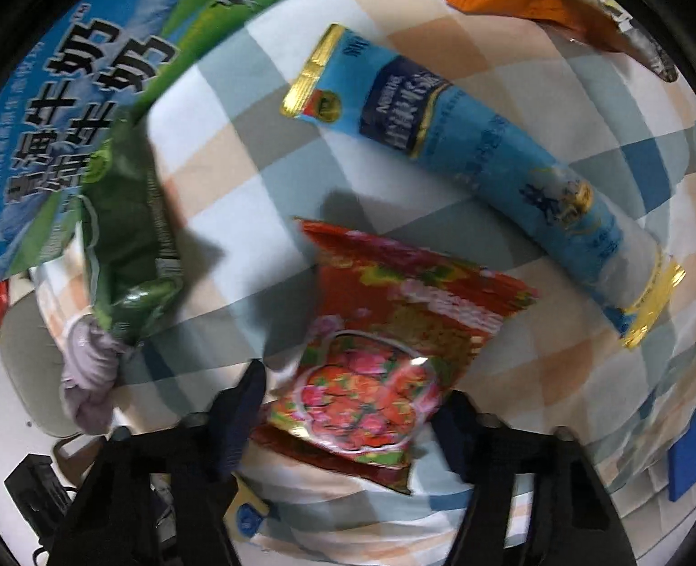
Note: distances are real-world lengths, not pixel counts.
The estimated distance from the spot at pixel <269, 225> to the spot at pixel <200, 70> is 10.0 centimetres.
Looking through the camera, the long blue tube-shaped pack at <479, 165> is about 7.9 centimetres away.
The spot at pixel <246, 258> is more remote from the camera than the spot at pixel <456, 81> by 4.0 centimetres.
The z-distance from the camera to the spot at pixel <269, 225> is 11.8 centimetres.
The depth of the spot at pixel <170, 336> is 15.0 centimetres.
The depth at the spot at pixel <239, 419> is 8.2 centimetres.
The camera's distance to the spot at pixel <200, 70> comes out to 10.1 centimetres.
